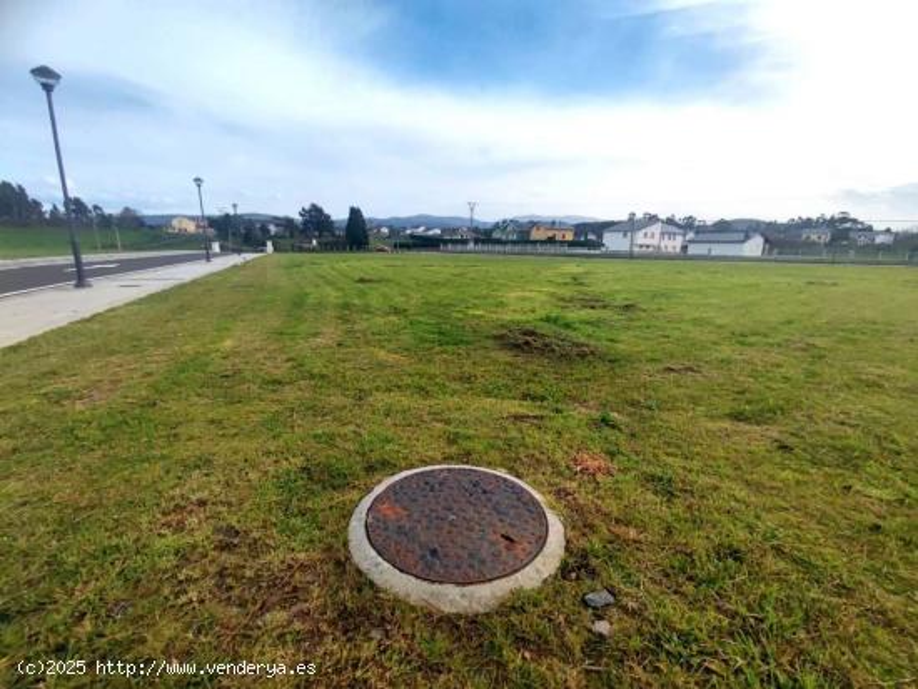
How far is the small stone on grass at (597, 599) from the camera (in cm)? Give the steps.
Edge pixels: (584, 604), (613, 595)
True size ≈ 13.5 cm
Size in pixels = sqrt((613 - 584)^2 + (604 - 595)^2) = 30 px
Focal length ≈ 430 px
Distance from the camera = focal length * true size / size in pixels = 430 * 13.5 / 30 = 193.5 cm
